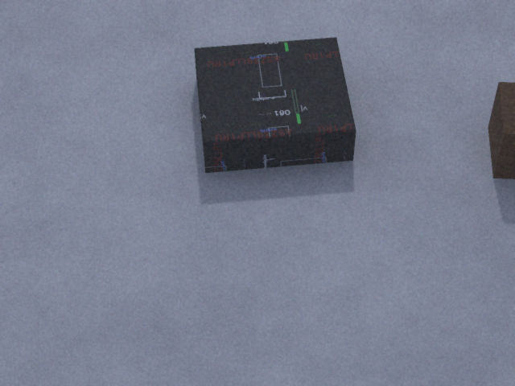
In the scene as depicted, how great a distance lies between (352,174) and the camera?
2.066ft

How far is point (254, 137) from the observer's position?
2.007ft

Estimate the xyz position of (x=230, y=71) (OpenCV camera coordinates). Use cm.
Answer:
(-1.6, -7.1, 64.3)

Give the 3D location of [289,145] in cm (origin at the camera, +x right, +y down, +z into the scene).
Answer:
(1.8, -2.7, 61.9)

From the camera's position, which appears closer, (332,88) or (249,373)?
(249,373)

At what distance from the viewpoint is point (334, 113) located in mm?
622

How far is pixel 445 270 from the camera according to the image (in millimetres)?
589

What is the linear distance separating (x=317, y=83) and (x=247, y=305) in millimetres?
142

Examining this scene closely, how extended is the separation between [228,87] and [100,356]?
0.174 m

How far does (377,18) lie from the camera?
709 millimetres

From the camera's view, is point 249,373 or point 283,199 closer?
point 249,373

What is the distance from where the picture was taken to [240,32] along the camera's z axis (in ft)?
2.304

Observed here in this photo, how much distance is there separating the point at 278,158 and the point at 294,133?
0.021 metres

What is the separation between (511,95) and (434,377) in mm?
169

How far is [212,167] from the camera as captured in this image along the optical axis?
0.627 m

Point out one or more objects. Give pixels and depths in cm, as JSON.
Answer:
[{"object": "box", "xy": [273, 104], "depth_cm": 62.6}]

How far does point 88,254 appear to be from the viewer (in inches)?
23.50

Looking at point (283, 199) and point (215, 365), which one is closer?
point (215, 365)
